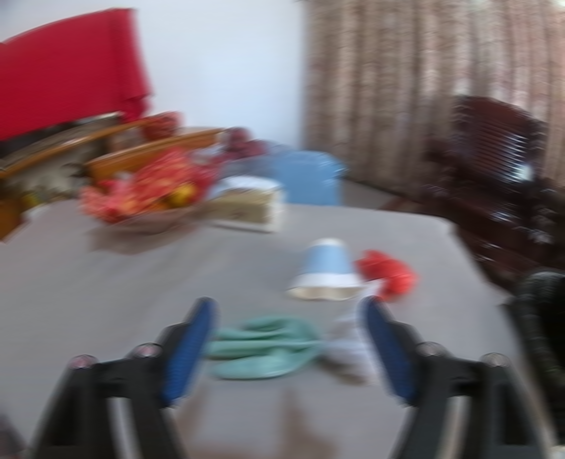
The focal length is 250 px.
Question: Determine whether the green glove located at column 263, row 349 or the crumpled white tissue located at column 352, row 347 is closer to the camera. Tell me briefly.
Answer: The crumpled white tissue is the nearer one.

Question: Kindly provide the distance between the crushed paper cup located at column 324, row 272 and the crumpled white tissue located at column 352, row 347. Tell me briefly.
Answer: It comes to 4.7 in.

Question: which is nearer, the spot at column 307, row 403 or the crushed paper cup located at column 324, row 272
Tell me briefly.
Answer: Closer: the spot at column 307, row 403

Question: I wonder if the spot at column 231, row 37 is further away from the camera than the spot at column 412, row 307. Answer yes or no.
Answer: yes

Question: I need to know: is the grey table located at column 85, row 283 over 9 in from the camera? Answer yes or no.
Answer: yes

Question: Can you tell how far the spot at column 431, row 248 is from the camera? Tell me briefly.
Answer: About 15.6 in from the camera.

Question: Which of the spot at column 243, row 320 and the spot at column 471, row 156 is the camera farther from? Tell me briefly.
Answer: It's the spot at column 471, row 156.

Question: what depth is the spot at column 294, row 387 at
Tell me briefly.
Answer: 7.8 in, roughly.

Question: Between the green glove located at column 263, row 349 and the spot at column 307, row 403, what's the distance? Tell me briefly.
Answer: Close to 2.6 in.

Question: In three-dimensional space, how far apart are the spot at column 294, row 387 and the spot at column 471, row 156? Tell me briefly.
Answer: Somewhere around 71.1 in.

